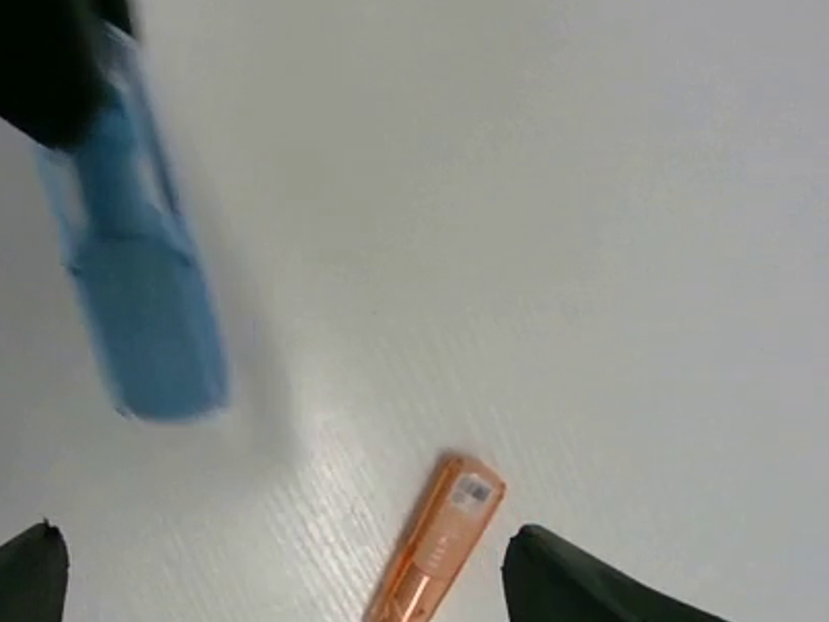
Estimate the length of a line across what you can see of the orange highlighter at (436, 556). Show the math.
True size ≈ 2.7 cm
Edge pixels: (400, 538), (461, 568)
Size in pixels = √((461 − 400)² + (568 − 538)²) = 68 px
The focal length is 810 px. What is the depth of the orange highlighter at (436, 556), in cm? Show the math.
Distance = focal length × true size ÷ size in pixels = 810 × 2.7 ÷ 68 = 32.2 cm
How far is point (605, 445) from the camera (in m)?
0.344
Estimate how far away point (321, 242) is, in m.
0.320
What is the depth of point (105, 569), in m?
0.321
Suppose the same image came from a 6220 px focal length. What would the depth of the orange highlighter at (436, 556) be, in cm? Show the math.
Distance = focal length × true size ÷ size in pixels = 6220 × 2.7 ÷ 68 = 247.0 cm
